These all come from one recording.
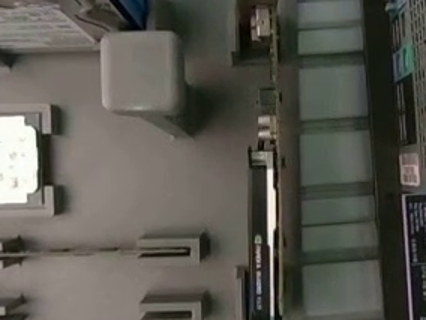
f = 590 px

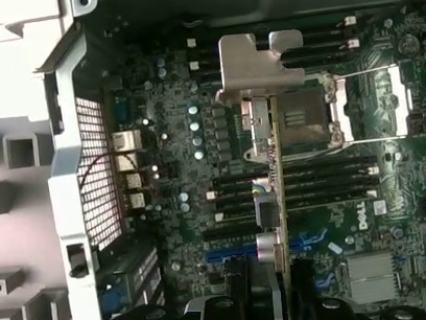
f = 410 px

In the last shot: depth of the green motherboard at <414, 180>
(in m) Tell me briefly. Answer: 0.372 m, roughly.
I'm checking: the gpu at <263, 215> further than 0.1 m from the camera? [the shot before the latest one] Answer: Yes
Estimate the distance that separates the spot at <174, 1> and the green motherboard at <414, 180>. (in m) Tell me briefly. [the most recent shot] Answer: About 0.265 m, straight-line.
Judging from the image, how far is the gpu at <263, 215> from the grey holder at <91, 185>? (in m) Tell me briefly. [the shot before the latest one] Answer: Just about 0.127 m.
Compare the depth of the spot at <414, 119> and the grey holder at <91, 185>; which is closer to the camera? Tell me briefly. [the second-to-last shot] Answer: The spot at <414, 119> is closest.
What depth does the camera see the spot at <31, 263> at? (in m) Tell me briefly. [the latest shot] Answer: Looks like 0.413 m.
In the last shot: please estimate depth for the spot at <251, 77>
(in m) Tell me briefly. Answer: Approximately 0.133 m.
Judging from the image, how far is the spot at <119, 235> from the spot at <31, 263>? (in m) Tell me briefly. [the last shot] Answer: ~0.127 m
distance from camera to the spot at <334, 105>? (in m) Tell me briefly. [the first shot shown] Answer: 0.356 m, roughly.
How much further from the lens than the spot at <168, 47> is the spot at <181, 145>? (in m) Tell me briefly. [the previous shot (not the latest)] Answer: It's 0.139 m farther away.
